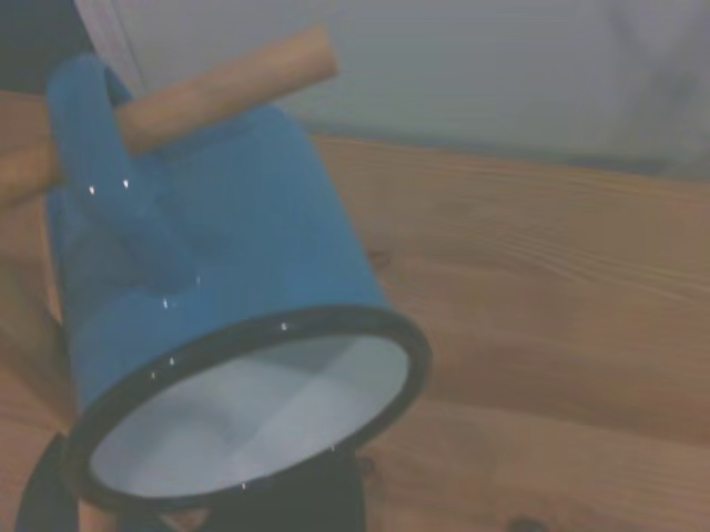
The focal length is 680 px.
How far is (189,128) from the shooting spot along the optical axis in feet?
0.435

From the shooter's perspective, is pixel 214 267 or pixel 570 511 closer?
pixel 214 267

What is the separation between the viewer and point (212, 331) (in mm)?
133

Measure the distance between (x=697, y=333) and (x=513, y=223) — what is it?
4.52 inches

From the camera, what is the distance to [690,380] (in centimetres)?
34.9

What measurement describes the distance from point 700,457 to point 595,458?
0.161ft

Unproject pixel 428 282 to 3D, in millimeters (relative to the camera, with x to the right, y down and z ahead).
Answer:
(43, 7, 388)

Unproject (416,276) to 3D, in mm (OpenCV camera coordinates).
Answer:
(36, 4, 391)

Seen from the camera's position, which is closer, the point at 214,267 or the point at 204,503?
the point at 214,267

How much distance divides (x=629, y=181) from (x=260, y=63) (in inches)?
13.71

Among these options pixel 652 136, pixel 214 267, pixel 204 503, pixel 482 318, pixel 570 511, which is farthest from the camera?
pixel 652 136

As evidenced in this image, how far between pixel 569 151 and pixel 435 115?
0.152 meters

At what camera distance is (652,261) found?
39.0cm

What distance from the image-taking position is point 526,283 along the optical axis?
1.265 ft

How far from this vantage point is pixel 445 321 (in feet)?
1.226

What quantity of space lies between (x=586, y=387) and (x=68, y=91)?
0.977 feet

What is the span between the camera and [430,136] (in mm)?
800

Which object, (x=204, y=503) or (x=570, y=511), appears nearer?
(x=204, y=503)

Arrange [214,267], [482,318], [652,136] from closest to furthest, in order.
[214,267], [482,318], [652,136]

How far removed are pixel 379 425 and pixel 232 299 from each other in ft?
0.316

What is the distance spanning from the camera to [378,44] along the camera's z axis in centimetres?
72.9

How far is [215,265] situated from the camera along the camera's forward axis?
141 millimetres

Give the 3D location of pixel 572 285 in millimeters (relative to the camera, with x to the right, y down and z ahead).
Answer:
(123, 9, 383)
